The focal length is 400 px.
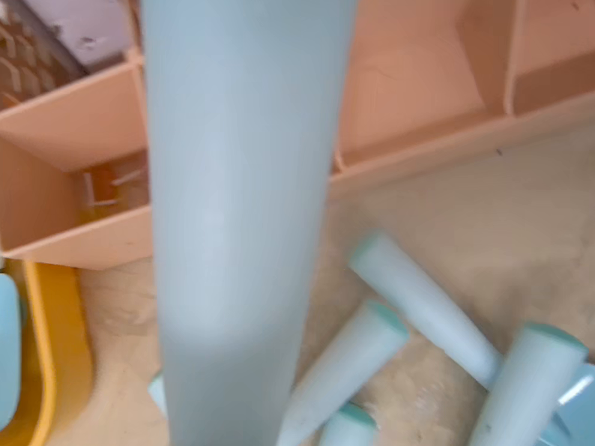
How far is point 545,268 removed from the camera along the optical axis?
258 millimetres

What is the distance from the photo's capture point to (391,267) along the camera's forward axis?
227 millimetres

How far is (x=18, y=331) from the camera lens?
0.771 ft

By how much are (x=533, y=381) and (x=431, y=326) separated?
0.047 m

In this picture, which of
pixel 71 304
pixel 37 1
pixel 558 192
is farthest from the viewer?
pixel 558 192

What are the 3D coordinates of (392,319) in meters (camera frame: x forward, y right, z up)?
(0.213, 0.046, -0.046)

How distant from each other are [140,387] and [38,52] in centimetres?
21.7

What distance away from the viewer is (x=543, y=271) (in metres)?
0.257

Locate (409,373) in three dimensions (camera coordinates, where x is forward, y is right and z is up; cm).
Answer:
(24.8, 6.3, -8.2)

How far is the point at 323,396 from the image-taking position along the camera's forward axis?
0.214m

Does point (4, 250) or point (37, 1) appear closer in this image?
point (4, 250)

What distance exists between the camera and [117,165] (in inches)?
9.95

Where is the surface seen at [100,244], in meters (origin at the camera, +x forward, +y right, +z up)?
(0.191, -0.100, -0.010)

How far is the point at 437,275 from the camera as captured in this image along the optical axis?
0.257 metres

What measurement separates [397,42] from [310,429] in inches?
7.89

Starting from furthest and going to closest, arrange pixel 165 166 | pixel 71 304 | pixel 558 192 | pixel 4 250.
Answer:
pixel 558 192 → pixel 71 304 → pixel 4 250 → pixel 165 166

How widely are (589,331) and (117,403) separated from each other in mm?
276

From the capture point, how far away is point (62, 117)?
18.9 cm

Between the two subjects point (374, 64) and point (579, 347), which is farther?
point (374, 64)

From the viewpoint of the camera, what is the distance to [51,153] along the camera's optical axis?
0.706ft

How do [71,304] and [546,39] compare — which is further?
[546,39]

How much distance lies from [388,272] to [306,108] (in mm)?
191

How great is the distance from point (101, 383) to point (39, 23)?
202 millimetres
